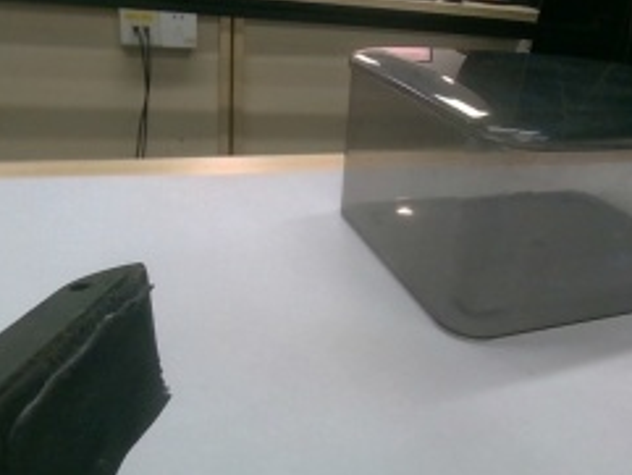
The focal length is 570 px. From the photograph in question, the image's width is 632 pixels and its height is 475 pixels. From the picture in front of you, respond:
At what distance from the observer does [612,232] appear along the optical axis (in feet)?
0.835

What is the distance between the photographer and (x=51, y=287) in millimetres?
278

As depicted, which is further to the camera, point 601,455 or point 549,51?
point 549,51

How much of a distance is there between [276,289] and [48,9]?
4.081 feet

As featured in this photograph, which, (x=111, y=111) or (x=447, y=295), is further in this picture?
(x=111, y=111)

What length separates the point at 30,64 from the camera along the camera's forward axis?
131.5 centimetres

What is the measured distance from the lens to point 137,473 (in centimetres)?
18.5

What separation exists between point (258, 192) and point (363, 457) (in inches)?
9.22

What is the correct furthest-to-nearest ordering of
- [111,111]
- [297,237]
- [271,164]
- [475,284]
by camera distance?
[111,111], [271,164], [297,237], [475,284]

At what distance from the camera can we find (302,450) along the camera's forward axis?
0.197m

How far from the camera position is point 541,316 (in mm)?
265

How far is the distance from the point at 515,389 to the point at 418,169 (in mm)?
111

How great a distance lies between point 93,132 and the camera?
1421mm

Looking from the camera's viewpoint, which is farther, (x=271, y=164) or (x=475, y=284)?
(x=271, y=164)

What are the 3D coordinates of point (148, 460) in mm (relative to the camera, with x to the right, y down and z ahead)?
(-55, 73, 189)

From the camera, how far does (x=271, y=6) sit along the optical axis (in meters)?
1.304

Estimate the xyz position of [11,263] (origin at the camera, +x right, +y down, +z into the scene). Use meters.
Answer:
(-0.150, 0.013, 0.294)

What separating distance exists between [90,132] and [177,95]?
0.731 feet

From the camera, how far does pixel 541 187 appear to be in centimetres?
22.9

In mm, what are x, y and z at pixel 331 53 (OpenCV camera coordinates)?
(46, -499, 1562)

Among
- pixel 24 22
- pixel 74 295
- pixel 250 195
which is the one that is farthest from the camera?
pixel 24 22

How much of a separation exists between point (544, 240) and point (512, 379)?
62 mm

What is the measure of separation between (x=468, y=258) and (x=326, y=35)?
1.400 metres
